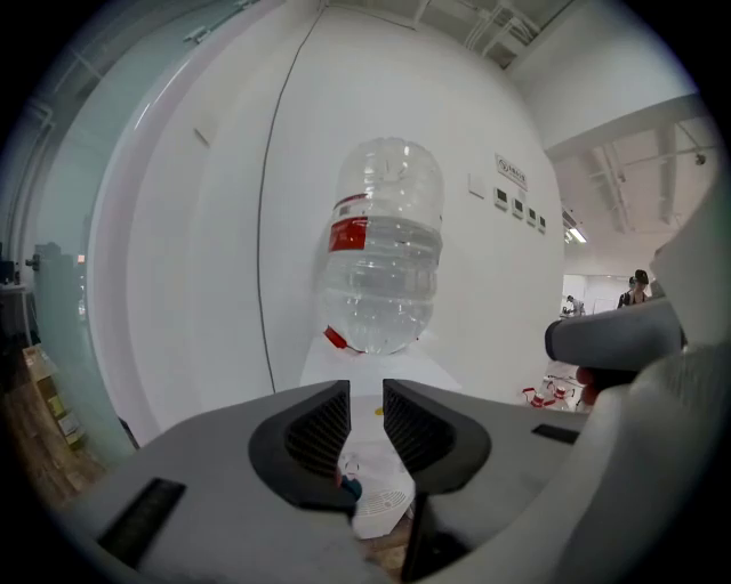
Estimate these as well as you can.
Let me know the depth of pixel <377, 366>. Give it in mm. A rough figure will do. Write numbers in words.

three hundred twenty-seven millimetres

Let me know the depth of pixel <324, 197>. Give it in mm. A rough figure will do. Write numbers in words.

four hundred seventy-five millimetres

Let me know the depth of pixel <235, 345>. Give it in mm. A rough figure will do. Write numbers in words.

four hundred fifty millimetres

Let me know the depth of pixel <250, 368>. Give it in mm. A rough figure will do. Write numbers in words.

four hundred sixty-five millimetres

